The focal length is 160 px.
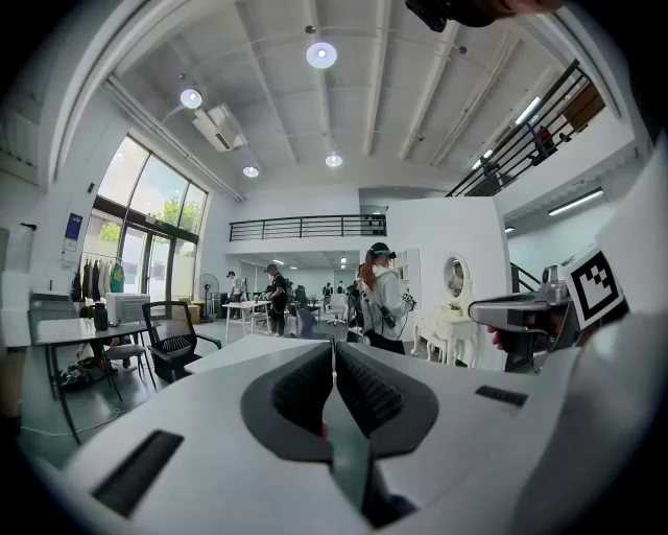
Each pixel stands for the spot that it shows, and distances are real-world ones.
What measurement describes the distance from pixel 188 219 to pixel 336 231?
5.440m

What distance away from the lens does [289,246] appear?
585.4cm

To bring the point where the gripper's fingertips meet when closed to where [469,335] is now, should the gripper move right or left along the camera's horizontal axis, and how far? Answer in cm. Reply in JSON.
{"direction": "right", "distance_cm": 169.3}

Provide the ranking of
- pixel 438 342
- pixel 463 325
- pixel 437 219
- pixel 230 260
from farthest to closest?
1. pixel 230 260
2. pixel 437 219
3. pixel 438 342
4. pixel 463 325

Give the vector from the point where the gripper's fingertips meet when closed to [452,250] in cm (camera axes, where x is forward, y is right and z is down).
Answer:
(209.8, 190.7, -26.6)

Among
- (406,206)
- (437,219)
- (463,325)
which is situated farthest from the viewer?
(406,206)

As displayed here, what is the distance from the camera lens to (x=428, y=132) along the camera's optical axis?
14.060ft

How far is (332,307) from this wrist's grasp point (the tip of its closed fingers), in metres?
5.161

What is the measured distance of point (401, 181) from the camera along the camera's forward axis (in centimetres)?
584.5

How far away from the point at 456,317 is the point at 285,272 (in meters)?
7.719

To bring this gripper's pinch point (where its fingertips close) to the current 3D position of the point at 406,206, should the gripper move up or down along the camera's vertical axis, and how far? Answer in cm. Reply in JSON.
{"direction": "up", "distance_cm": 156.7}

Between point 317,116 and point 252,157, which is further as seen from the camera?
point 252,157

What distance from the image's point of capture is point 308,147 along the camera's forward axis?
5320 mm

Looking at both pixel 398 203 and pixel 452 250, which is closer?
pixel 452 250

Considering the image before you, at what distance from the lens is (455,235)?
6.968 ft

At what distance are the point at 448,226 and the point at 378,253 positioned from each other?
1772mm

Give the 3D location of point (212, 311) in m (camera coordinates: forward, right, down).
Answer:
(4.688, -4.309, 1.724)

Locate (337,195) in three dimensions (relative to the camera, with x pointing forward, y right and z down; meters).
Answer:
(6.043, 0.150, -2.702)

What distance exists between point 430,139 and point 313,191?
5110mm

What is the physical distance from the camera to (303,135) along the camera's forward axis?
473.1 centimetres

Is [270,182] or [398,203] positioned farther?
[270,182]

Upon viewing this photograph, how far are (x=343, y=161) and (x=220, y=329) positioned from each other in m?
7.557

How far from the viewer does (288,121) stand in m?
4.103

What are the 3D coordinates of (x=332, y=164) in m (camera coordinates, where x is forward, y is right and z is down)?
(4.938, -0.050, -3.406)

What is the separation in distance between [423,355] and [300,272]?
6.804 metres

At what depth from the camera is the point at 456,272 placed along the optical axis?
6.942 feet

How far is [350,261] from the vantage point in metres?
7.182
